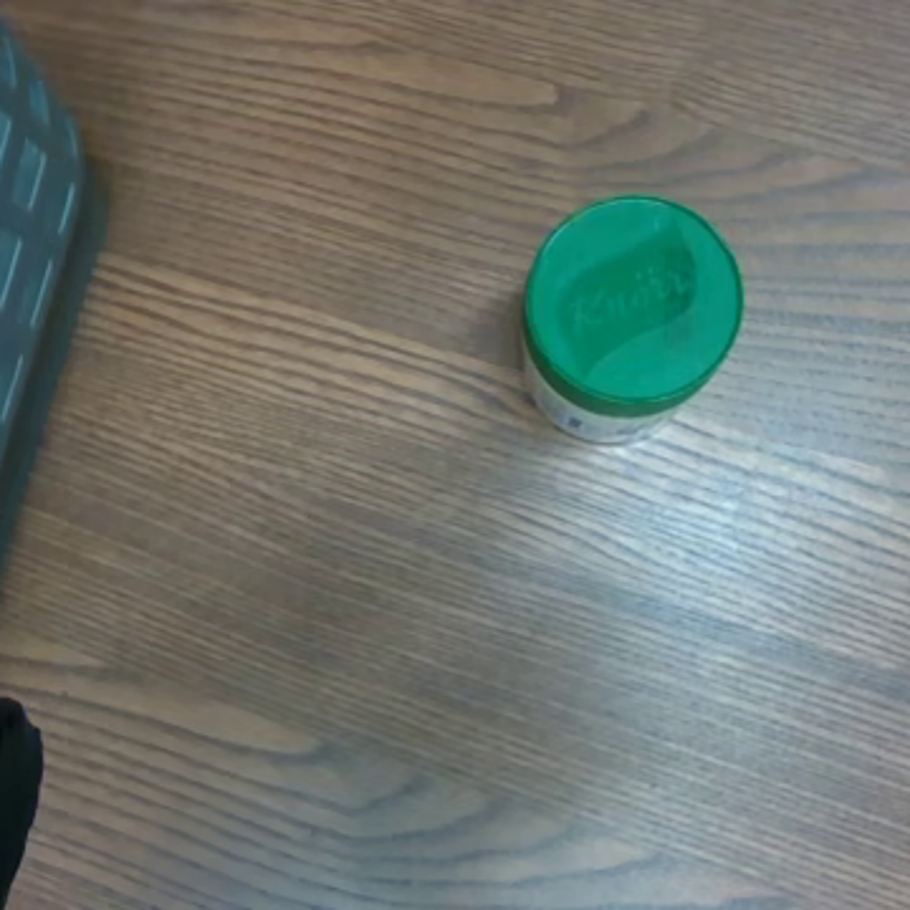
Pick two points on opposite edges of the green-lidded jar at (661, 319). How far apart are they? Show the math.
Real span ≈ 6.4 cm
Edge pixels: (524, 319), (741, 319)
Apparent span = 741 - 524 = 217 px
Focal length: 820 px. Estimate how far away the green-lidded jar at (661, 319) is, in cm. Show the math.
Depth = focal length × real span / apparent span = 820 × 6.4 / 217 = 24.2 cm
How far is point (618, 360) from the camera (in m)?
0.244
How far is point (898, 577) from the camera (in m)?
0.311
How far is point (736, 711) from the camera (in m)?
0.309
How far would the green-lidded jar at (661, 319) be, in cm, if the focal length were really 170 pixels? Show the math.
Depth = focal length × real span / apparent span = 170 × 6.4 / 217 = 5.0 cm
